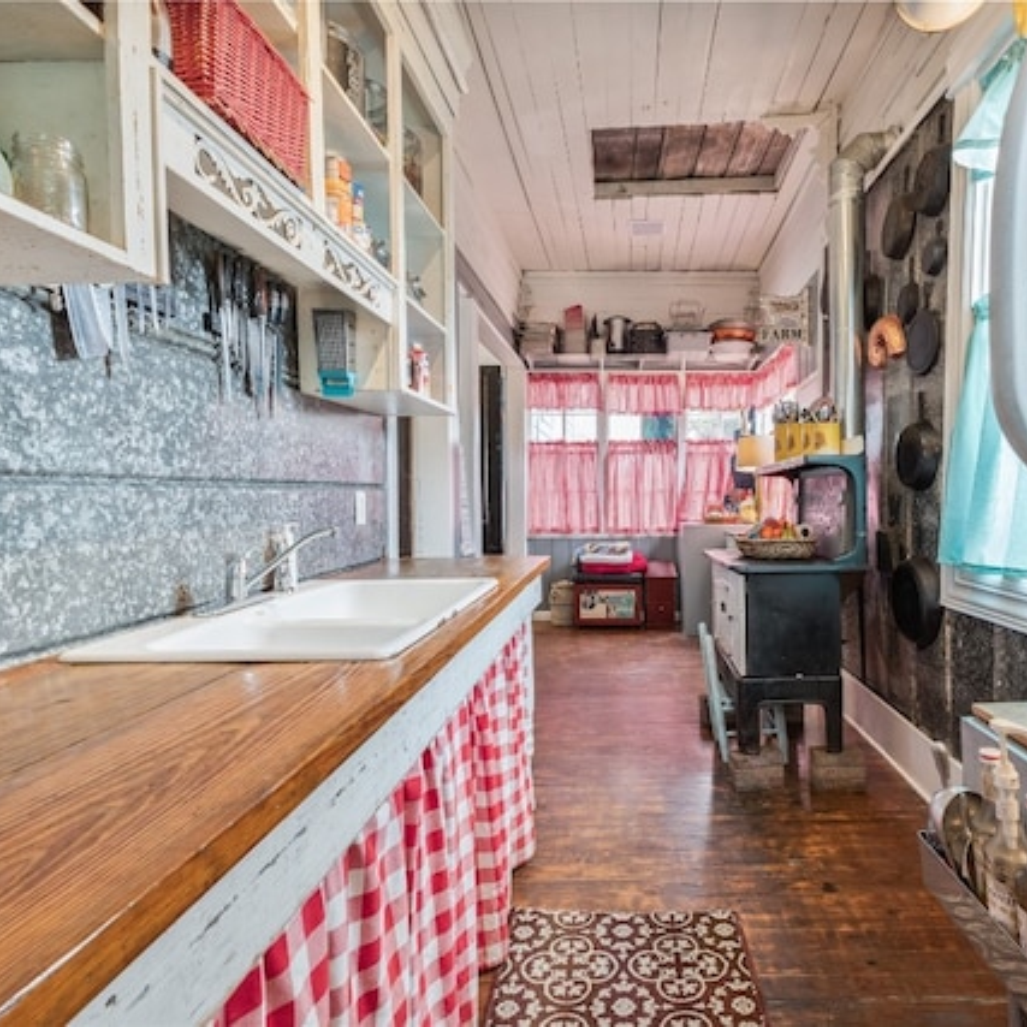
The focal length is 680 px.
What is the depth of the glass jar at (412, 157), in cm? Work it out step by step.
Opposite edges: (412, 129), (413, 188)
True span ≈ 18.4 cm
Apparent span = √((413 − 412)² + (188 − 129)²) = 59 px
Depth = focal length × true span / apparent span = 680 × 18.4 / 59 = 212.1 cm
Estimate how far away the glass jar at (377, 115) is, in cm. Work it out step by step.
Opposite edges: (380, 82), (382, 144)
True span ≈ 16.0 cm
Apparent span = √((382 − 380)² + (144 − 82)²) = 62 px
Depth = focal length × true span / apparent span = 680 × 16.0 / 62 = 175.5 cm
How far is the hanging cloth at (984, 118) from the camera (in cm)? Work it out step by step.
Opposite edges: (1013, 40), (977, 180)
True span ≈ 39.2 cm
Apparent span = √((1013 − 977)² + (180 − 40)²) = 145 px
Depth = focal length × true span / apparent span = 680 × 39.2 / 145 = 183.8 cm
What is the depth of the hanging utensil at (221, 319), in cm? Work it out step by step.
Opposite edges: (216, 255), (225, 401)
True span ≈ 29.5 cm
Apparent span = √((225 − 216)² + (401 − 255)²) = 146 px
Depth = focal length × true span / apparent span = 680 × 29.5 / 146 = 137.4 cm
